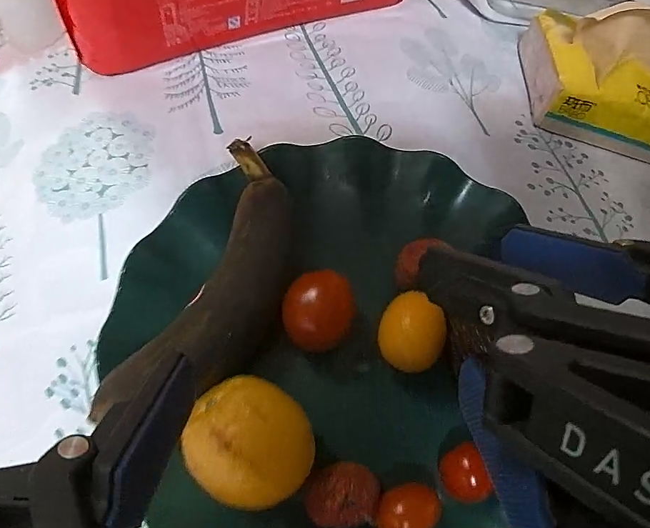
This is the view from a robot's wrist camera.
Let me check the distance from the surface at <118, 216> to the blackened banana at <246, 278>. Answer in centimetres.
About 10.0 centimetres
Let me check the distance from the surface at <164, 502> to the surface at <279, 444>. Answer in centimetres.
About 6.4 centimetres
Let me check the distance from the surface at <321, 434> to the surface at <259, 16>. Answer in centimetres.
About 27.5 centimetres
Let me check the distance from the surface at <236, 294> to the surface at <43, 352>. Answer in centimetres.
About 11.7 centimetres
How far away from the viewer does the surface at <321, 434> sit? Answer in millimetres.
About 189 millimetres
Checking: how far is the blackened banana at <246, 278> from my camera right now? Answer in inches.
About 7.4 inches
